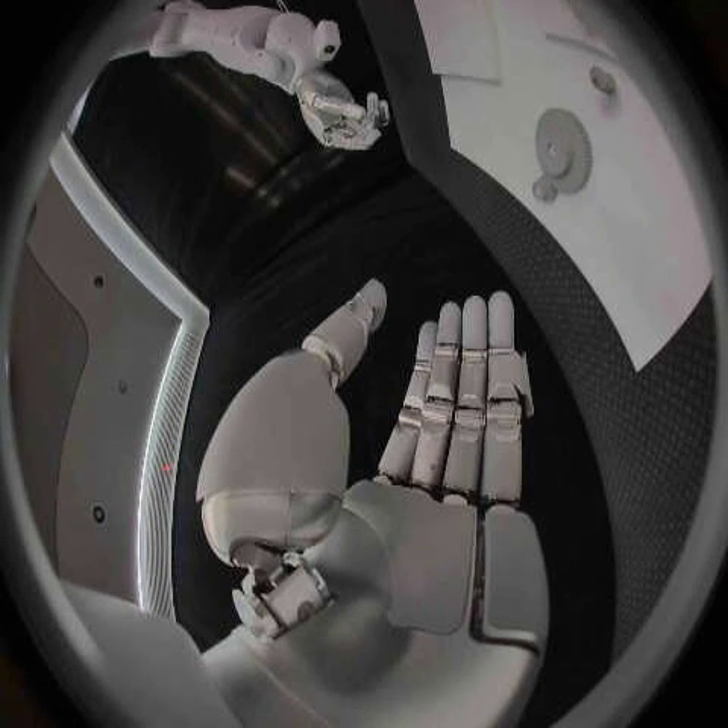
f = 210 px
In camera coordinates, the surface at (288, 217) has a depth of 109.6 cm.
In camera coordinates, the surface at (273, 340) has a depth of 103.4 cm.
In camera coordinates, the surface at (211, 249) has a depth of 107.2 cm.
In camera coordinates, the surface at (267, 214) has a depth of 104.1 cm.
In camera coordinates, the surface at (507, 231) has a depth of 23.1 cm.
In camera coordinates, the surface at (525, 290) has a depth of 24.0 cm.
